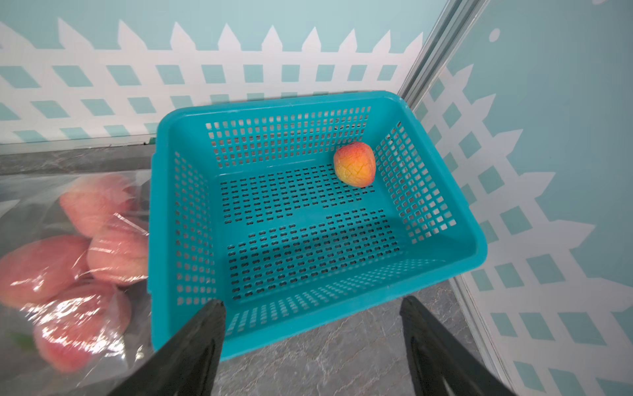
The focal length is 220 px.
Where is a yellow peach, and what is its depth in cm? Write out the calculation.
Location: (354, 161)
Endpoints: (334, 168), (375, 162)
Span in pixels = sqrt((375 - 334)^2 + (168 - 162)^2) = 41 px
Physical span: about 6.5 cm
Distance from the camera = focal length * physical span / span in pixels = 220 * 6.5 / 41 = 34.9 cm
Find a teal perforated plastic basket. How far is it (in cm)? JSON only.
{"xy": [302, 248], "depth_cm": 33.2}
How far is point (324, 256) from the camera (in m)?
0.33
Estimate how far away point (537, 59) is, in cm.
26.7
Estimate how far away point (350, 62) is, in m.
0.39
